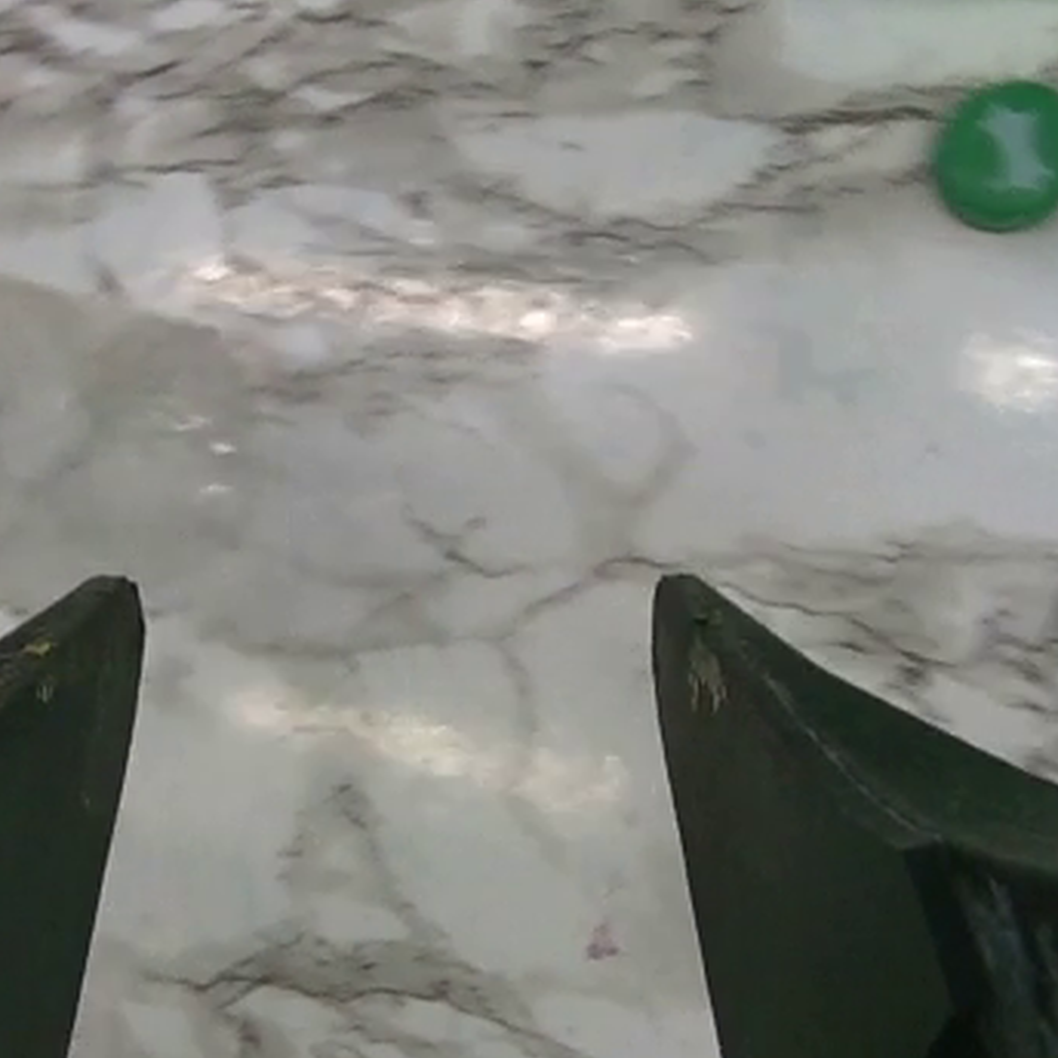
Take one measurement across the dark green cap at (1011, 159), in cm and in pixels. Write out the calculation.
Real size ≈ 2.9 cm
Edge pixels: (993, 86), (1028, 226)
Size in pixels = √((1028 - 993)² + (226 - 86)²) = 144 px
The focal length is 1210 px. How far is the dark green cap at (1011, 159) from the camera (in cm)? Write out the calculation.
Distance from the camera = focal length × real size / size in pixels = 1210 × 2.9 / 144 = 24.4 cm
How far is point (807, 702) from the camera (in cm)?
9.9
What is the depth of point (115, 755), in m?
0.138
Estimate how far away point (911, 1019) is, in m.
0.067
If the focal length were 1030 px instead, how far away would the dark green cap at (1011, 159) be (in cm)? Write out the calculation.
Distance from the camera = focal length × real size / size in pixels = 1030 × 2.9 / 144 = 20.7 cm
